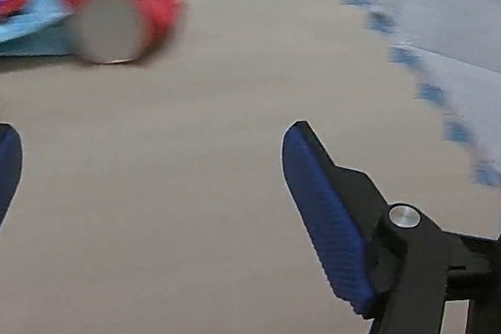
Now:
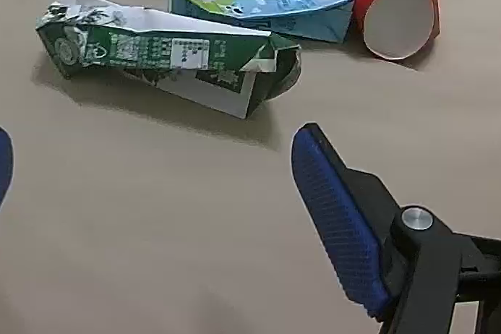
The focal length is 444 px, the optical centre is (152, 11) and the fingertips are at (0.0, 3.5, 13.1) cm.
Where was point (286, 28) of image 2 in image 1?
[14, 50]
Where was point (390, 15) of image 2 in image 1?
[102, 24]
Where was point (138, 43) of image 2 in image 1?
out of view
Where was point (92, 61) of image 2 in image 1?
out of view
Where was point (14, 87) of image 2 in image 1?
out of view
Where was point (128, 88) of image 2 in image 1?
out of view
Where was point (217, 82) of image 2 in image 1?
out of view
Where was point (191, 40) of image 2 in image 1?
out of view
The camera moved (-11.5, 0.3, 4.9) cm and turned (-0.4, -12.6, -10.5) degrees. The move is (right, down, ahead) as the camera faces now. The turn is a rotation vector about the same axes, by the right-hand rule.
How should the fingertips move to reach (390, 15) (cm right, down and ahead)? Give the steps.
Match in image 1: (102, 24)
Lens distortion: too large to triangulate
Depth by eye ~ 23.8 cm
Right of the camera ~ 14.2 cm
Down from the camera ~ 0.2 cm
From the fingertips = (right, down, depth) - fingertips = (14.2, 0.2, 23.8) - (0.0, 3.5, 13.1) = (14.2, -3.3, 10.7) cm
Between the fingers? no
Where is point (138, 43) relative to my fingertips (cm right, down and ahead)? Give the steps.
Match in image 1: out of view, so can't triangulate
Depth by eye ~ 22.0 cm
Right of the camera = (x - centre x) * depth / focal length = (138 - 152) * 22.0 / 444 = -0.7 cm
Down from the camera = (y - centre y) * depth / focal length = (43 - 11) * 22.0 / 444 = 1.6 cm
From the fingertips = (right, down, depth) - fingertips = (-0.7, 1.6, 22.0) - (0.0, 3.5, 13.1) = (-0.7, -1.9, 8.9) cm
Between the fingers? no
